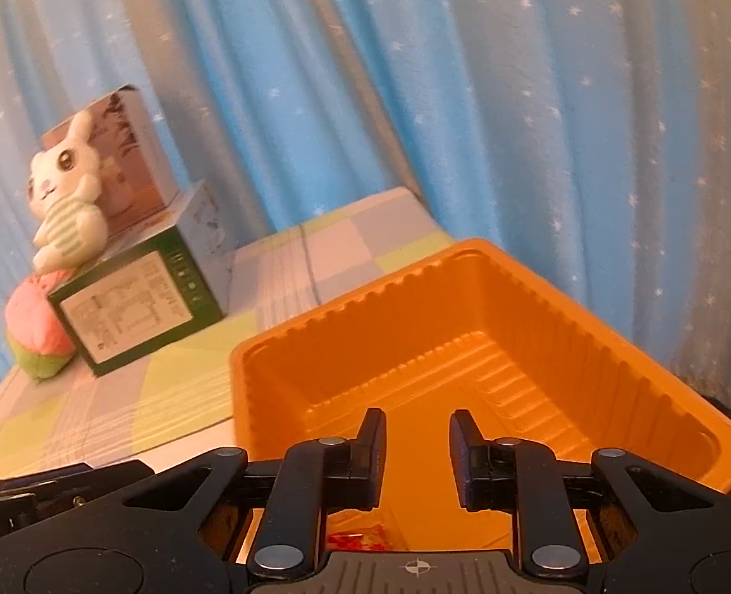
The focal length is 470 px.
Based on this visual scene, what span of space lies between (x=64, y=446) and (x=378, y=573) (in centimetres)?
53.1

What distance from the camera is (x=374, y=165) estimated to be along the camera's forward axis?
764 millimetres

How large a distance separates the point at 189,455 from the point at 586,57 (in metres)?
0.77

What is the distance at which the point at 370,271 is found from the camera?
524 mm

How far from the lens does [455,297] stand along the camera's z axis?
0.37 metres

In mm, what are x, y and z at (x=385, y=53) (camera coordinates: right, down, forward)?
(24, -382, 678)

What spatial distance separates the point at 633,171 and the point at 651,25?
28.0cm

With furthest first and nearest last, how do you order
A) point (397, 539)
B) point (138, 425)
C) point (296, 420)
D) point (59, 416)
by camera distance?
1. point (59, 416)
2. point (138, 425)
3. point (296, 420)
4. point (397, 539)

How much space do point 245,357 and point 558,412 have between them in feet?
0.73

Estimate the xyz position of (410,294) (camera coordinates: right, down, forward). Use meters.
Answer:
(0.034, -0.002, 0.365)

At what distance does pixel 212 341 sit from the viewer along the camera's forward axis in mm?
514

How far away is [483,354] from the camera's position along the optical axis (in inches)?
13.85

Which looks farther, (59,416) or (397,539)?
(59,416)

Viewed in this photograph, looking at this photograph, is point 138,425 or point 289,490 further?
point 138,425

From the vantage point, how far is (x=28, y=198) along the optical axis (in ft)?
1.64

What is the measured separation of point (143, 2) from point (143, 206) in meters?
0.33

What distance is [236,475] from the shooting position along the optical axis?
0.270 feet

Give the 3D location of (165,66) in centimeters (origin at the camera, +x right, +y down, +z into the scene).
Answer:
(-31.9, -35.6, 63.3)

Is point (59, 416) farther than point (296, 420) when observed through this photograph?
Yes

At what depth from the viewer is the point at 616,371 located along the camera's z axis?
0.22 m

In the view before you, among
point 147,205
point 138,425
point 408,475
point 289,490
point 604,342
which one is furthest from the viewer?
point 147,205

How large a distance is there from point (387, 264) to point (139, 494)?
1.529ft

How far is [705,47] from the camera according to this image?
0.58 metres
